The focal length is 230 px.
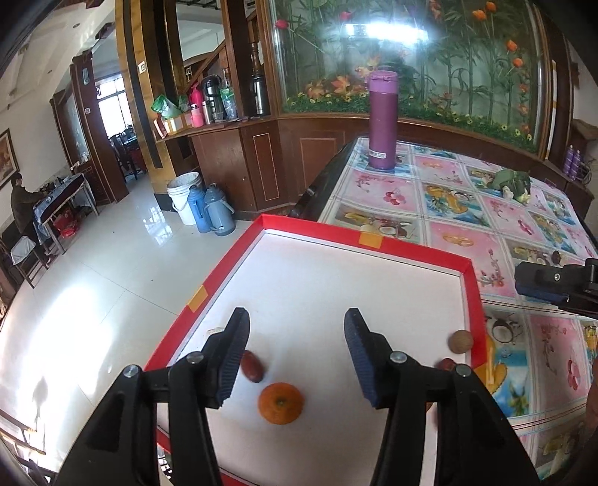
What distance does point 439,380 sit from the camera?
0.062 m

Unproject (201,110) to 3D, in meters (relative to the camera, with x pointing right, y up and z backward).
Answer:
(-0.692, 0.957, -1.356)

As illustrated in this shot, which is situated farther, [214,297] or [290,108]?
[290,108]

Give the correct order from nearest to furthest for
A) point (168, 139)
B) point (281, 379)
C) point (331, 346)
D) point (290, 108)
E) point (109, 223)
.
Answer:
point (281, 379), point (331, 346), point (290, 108), point (168, 139), point (109, 223)

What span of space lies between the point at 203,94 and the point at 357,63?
1.116 metres

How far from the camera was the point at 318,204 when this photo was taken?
0.353 meters

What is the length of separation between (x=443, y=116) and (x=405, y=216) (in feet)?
3.855

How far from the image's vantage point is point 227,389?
2.80 inches

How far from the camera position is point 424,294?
8.27 inches

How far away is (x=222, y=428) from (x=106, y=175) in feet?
12.034

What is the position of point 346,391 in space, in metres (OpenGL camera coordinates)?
(0.037, -0.111, -0.145)

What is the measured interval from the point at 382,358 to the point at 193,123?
1.818 metres

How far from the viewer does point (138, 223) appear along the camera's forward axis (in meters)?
1.956

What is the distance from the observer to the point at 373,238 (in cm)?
24.4

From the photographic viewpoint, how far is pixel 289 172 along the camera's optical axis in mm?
1523

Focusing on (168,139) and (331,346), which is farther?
(168,139)

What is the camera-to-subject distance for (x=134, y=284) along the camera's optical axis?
129.7 centimetres

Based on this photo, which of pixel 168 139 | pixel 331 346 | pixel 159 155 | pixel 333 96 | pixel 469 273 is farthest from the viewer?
pixel 159 155

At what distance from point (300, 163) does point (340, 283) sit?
134.2 centimetres

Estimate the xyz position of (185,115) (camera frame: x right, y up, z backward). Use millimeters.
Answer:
(-859, 986, -1421)

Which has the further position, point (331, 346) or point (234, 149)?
point (234, 149)

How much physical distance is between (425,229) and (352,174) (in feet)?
0.639

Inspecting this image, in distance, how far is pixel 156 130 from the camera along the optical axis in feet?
4.686
